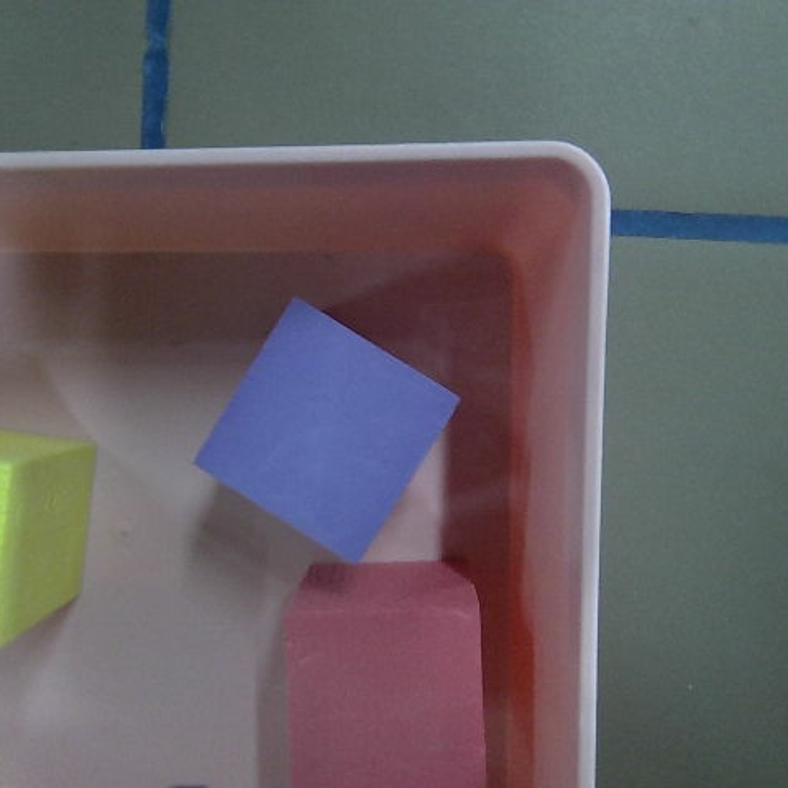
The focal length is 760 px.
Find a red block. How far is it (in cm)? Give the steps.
Position in the image: (383, 636)
Opposite edges: (289, 679), (479, 673)
Apparent size = sqrt((479 - 289)**2 + (679 - 673)**2) = 190 px
Real size ~ 5.9 cm
Distance = focal length * real size / apparent size = 760 * 5.9 / 190 = 23.6 cm
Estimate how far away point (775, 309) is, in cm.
28.4
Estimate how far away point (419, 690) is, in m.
0.234
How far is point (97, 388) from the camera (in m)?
0.300
